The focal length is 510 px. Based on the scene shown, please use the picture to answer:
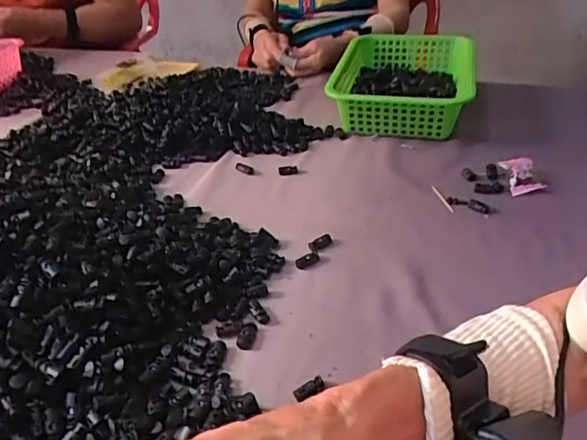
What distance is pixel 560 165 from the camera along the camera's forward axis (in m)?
0.72

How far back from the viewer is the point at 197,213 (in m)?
0.67

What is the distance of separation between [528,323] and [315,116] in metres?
0.68

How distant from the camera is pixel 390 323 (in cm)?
50.1

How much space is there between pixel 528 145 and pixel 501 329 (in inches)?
21.76

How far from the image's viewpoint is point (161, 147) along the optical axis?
0.79 m

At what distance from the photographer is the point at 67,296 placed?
47.0 cm

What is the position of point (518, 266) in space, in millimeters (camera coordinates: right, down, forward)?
(245, 51, 554)

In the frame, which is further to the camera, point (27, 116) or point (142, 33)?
point (142, 33)

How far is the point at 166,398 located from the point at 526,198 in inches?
19.66

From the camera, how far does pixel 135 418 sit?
1.320ft

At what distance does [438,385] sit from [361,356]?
228 mm

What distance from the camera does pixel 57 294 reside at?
46.9 cm

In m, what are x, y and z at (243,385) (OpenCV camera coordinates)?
(-0.045, 0.147, 0.453)

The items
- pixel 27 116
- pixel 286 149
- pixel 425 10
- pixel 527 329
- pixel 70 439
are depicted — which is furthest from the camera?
pixel 425 10

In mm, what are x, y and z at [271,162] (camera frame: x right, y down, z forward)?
(-33, -87, 768)

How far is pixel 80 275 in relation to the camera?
48.2cm

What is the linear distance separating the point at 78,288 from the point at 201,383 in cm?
14.7

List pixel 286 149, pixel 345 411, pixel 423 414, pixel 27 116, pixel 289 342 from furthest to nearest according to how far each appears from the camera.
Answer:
pixel 27 116 > pixel 286 149 > pixel 289 342 > pixel 423 414 > pixel 345 411

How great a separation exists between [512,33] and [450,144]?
2.846 ft

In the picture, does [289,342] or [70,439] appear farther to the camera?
[289,342]

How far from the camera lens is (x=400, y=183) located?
0.70 m

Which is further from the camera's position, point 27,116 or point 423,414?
point 27,116
